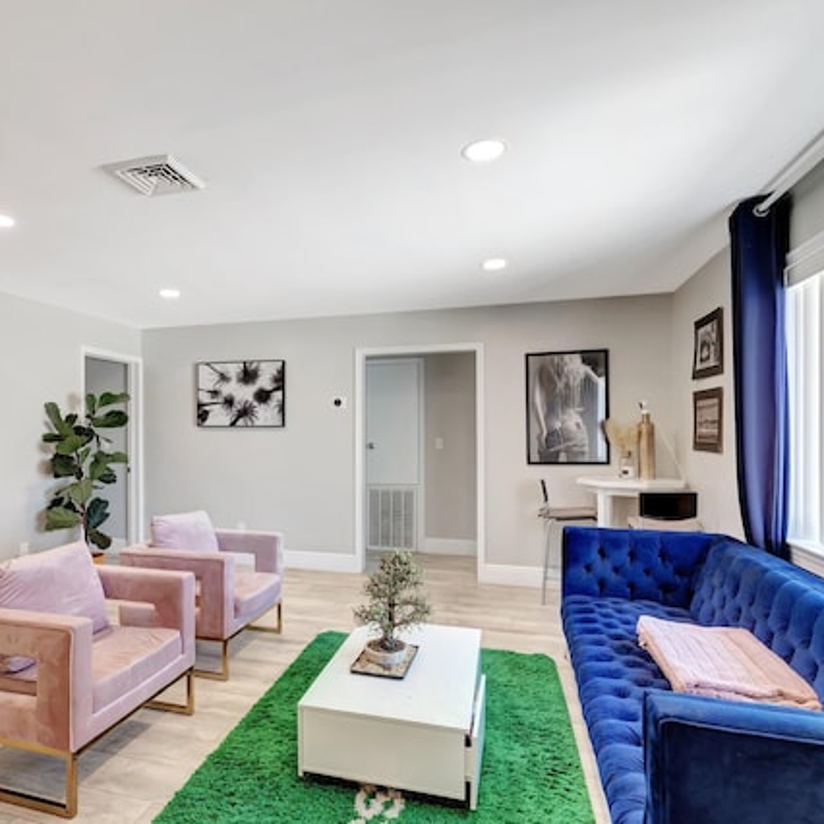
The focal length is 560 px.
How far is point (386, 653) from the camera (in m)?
2.316
